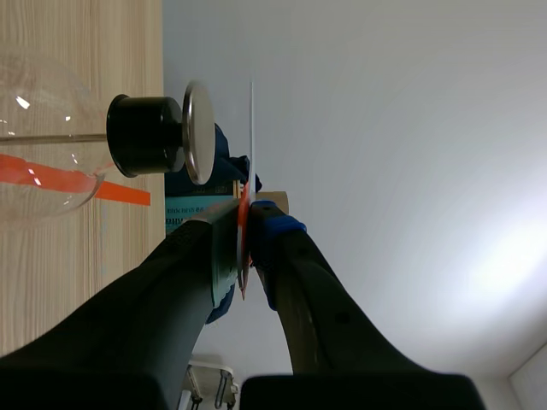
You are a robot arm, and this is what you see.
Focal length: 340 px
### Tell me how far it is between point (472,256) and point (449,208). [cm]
around 35.2 cm

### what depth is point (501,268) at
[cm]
around 157.0 cm

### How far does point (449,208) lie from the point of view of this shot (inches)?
around 52.4 in

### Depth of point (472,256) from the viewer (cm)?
around 151.7 cm

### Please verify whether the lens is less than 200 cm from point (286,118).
yes

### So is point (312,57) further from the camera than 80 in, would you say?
no

